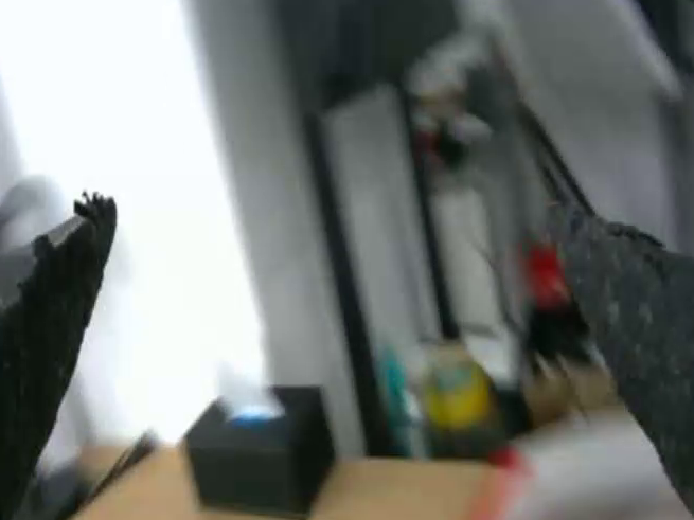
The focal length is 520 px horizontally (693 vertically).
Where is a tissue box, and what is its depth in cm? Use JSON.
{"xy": [254, 467], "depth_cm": 75.2}
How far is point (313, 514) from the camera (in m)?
0.742
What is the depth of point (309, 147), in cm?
84.2
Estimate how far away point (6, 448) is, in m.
0.084
